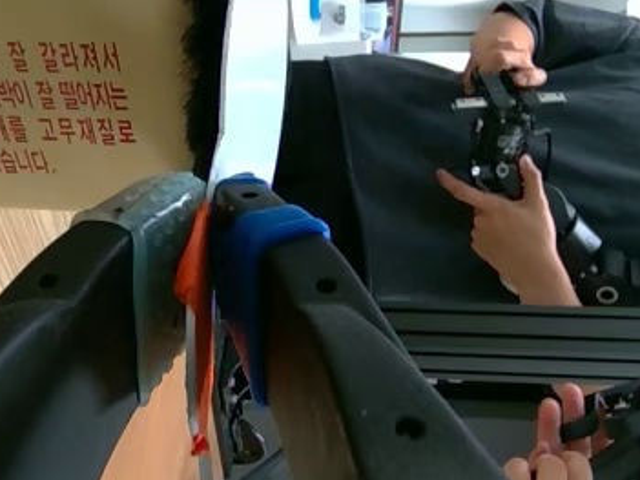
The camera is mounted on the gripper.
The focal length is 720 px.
range the surface at (61, 112) to the surface at (431, 316) - 66.8 cm
farther object (the surface at (61, 112) | the surface at (431, 316)) - The surface at (431, 316)
d(the surface at (392, 20), the surface at (445, 307)) - 193.3 cm
the surface at (201, 52)/the surface at (19, 451) closer to camera - The surface at (19, 451)
the surface at (186, 39) depth from viewpoint - 13.0 cm
far object the surface at (392, 20) vs the surface at (445, 307) - The surface at (392, 20)
3D dist the surface at (186, 39) to the surface at (201, 52) - 0.4 cm
